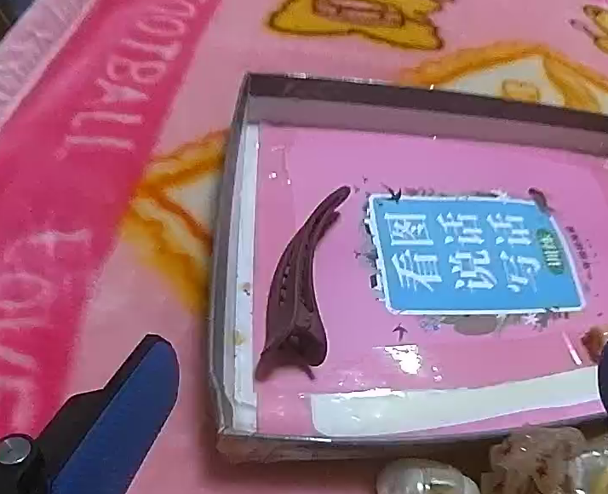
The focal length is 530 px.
The camera is separated from the spot at [211, 23] by 41.2 cm.
Comparing the spot at [185, 94] and the spot at [335, 431], the smaller distance from the camera belongs to the spot at [335, 431].
Judging by eye, the spot at [438, 217] is 30.5 cm from the camera.
Compared with the spot at [493, 445], the spot at [353, 106] is farther from the lens by 14.0 cm.
